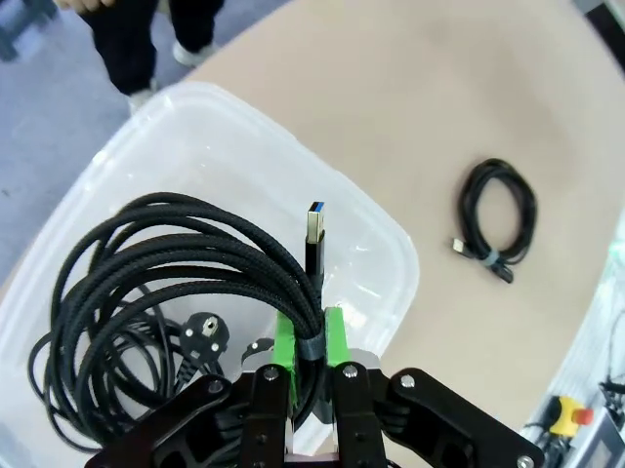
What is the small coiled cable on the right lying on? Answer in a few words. A tan tabletop
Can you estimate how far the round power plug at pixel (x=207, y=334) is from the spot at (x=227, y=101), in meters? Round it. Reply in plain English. ~0.15m
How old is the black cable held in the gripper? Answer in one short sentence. The photo can't show how old the cable is.
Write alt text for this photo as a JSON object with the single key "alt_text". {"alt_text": "A gripper with green pads holds a coiled black USB cable over a translucent plastic tub, with another coiled cable on the tan table beside it."}
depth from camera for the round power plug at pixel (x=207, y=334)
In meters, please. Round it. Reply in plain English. Somewhere near 0.23m.
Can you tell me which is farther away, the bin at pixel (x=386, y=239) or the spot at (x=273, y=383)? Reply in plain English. The bin at pixel (x=386, y=239) is more distant.
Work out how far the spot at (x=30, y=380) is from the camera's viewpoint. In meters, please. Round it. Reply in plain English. 0.20m from the camera.
